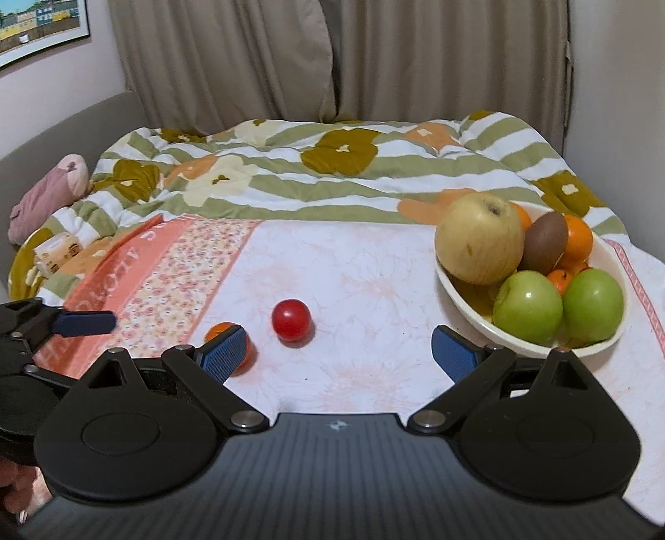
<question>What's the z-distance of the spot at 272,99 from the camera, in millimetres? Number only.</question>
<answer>1237</answer>
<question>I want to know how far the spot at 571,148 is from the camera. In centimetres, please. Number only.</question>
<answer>100.1</answer>
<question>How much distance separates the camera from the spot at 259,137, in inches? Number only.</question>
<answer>46.9</answer>
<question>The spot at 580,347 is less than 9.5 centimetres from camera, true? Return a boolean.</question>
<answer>False</answer>
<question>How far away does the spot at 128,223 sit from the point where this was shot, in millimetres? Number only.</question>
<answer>808</answer>
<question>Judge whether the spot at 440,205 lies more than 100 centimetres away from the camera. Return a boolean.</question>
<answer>False</answer>
